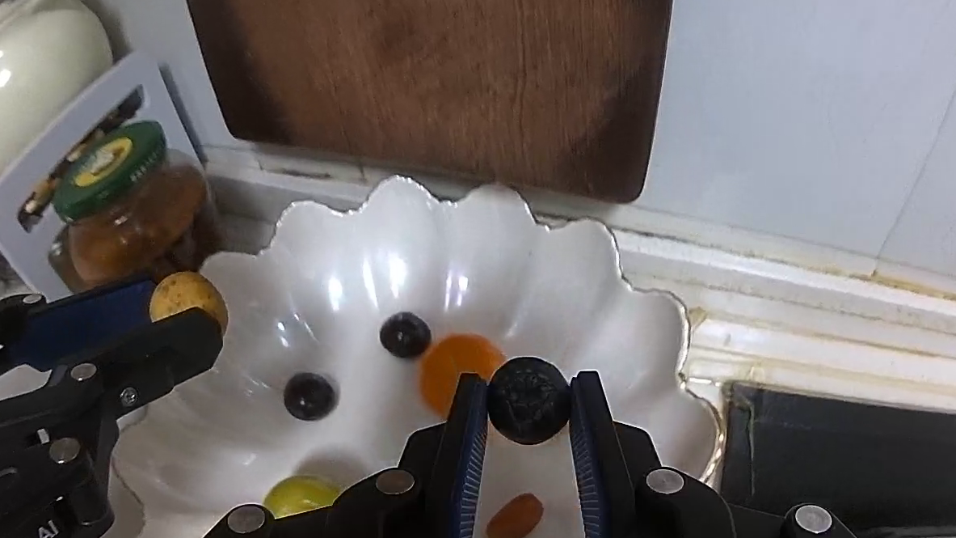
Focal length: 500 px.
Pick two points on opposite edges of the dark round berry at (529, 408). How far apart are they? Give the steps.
Real size ~ 2.2 cm
Edges: (529, 357), (529, 445)
Size in pixels = 445 - 357 = 88 px
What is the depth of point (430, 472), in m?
0.08
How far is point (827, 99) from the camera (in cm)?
19.3
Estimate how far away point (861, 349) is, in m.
0.27
